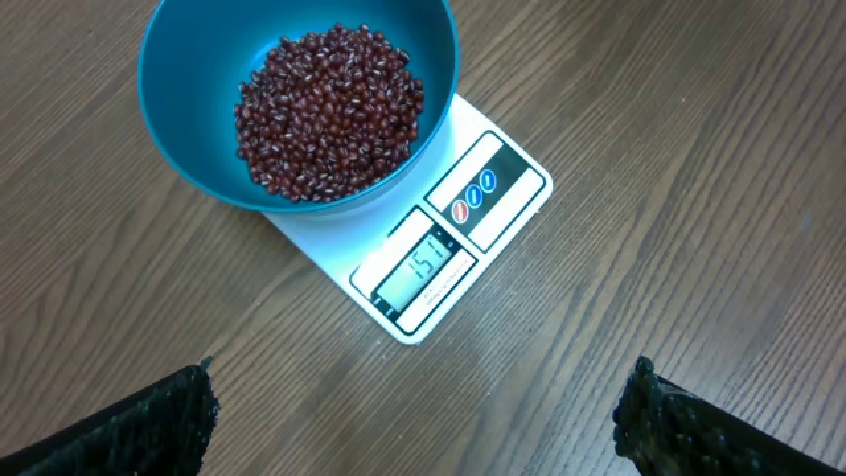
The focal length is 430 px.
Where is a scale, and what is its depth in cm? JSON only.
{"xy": [403, 249], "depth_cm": 28.2}
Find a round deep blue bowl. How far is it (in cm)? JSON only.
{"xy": [209, 39], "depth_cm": 25.6}
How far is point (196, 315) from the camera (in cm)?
29.4
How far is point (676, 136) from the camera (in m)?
0.314
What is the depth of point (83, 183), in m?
0.317
